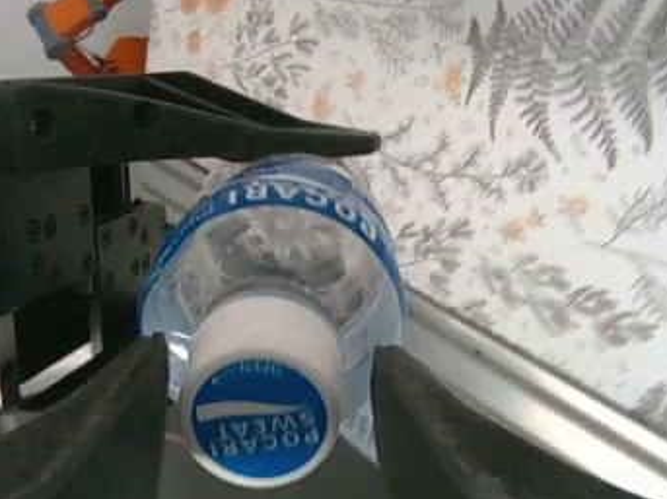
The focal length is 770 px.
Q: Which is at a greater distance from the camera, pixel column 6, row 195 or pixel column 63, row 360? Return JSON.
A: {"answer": "pixel column 63, row 360"}
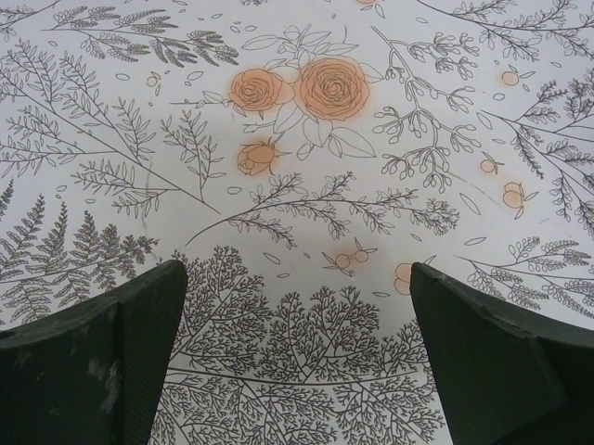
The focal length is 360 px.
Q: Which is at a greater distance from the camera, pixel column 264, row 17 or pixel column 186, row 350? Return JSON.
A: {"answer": "pixel column 264, row 17"}
